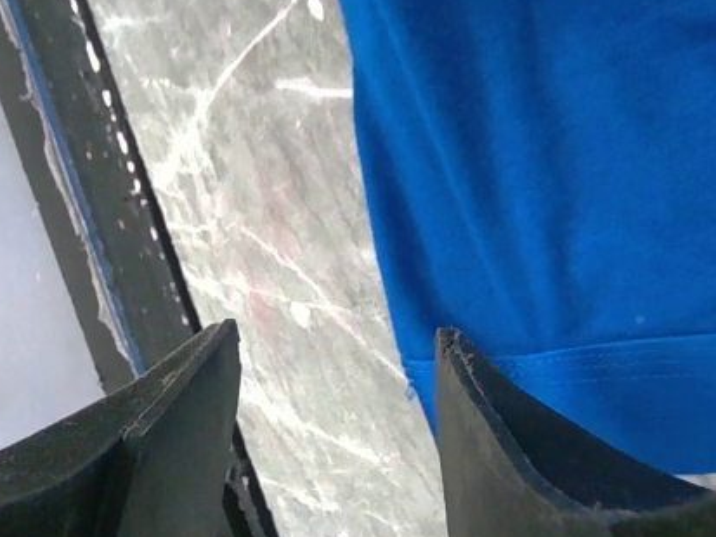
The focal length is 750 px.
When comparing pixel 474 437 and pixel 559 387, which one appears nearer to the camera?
pixel 474 437

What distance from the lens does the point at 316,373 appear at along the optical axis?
27.6cm

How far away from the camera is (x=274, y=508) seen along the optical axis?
32.5 centimetres

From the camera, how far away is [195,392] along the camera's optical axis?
110 mm

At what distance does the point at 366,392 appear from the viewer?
10.13 inches

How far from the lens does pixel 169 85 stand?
295mm

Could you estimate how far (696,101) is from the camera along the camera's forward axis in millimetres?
142

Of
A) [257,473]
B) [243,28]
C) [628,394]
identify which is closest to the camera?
[628,394]

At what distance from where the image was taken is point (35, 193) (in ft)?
1.362

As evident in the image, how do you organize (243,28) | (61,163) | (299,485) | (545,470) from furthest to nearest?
1. (61,163)
2. (299,485)
3. (243,28)
4. (545,470)

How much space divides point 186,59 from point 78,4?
86mm

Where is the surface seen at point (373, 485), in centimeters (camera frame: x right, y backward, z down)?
(0.5, -27.0, 7.7)

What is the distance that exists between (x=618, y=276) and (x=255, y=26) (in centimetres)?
14.8

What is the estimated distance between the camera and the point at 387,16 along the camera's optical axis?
0.590ft

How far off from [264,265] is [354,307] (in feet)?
0.158

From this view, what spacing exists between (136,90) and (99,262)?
0.103m

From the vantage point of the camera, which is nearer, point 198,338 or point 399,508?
point 198,338

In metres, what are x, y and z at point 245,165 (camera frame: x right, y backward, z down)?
(-0.041, -0.273, -0.037)

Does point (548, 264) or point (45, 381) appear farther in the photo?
point (45, 381)

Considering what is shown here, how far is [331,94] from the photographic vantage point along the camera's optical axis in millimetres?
230

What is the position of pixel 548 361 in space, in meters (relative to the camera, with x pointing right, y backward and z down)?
(0.046, -0.181, 0.022)

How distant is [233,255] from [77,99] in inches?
5.07

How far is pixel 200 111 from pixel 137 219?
81 millimetres
